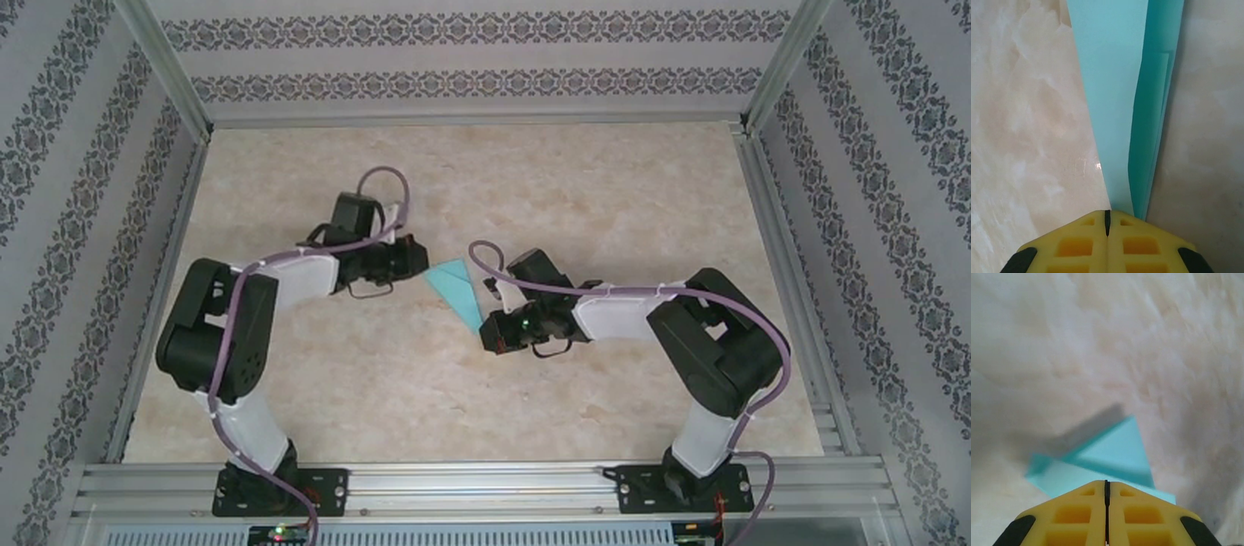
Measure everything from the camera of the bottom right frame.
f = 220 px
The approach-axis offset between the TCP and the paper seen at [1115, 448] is 6cm.
